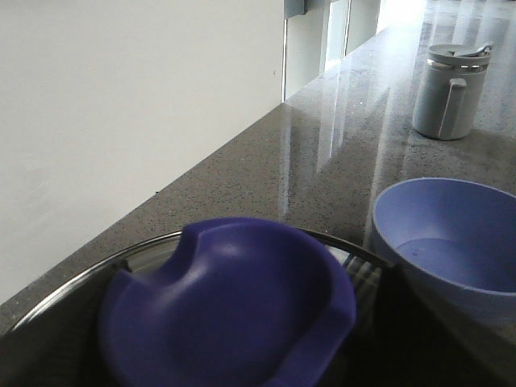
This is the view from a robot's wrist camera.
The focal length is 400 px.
Ignoring left-right and up-down, how far ahead of the fingers along the tool axis is the light blue bowl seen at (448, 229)?
=> 9.9 inches
hmm, the light blue bowl... left of my hand or right?
=> right
Depth to the blue saddle-shaped lid knob, please.
=> 4.0 inches
